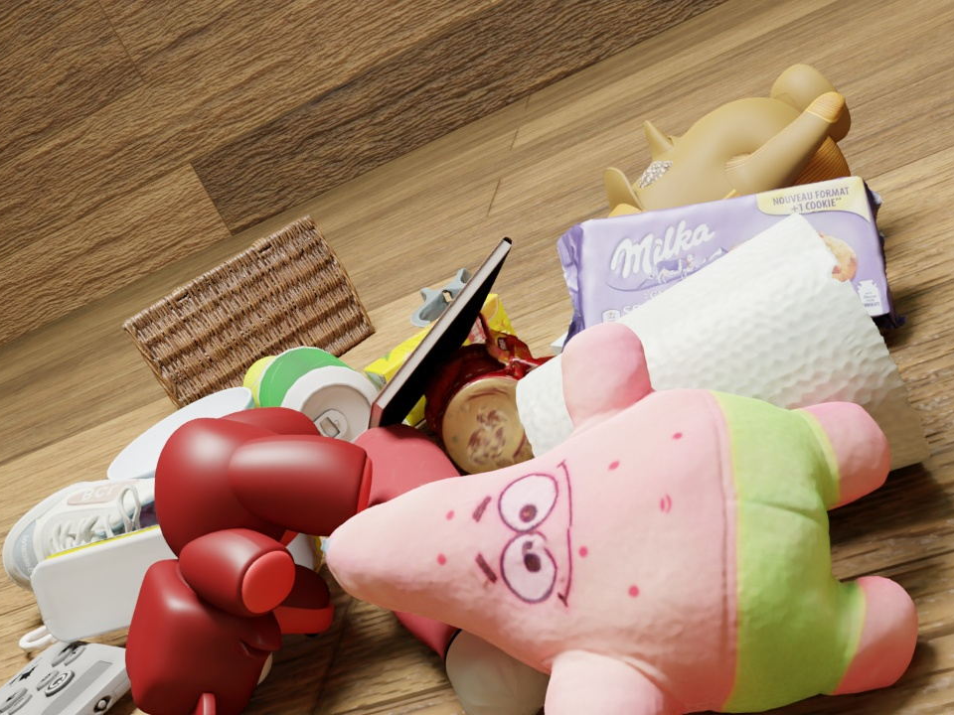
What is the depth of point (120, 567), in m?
0.621
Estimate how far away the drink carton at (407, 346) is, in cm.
80.7
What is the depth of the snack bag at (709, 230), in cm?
59.2
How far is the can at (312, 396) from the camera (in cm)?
80.4
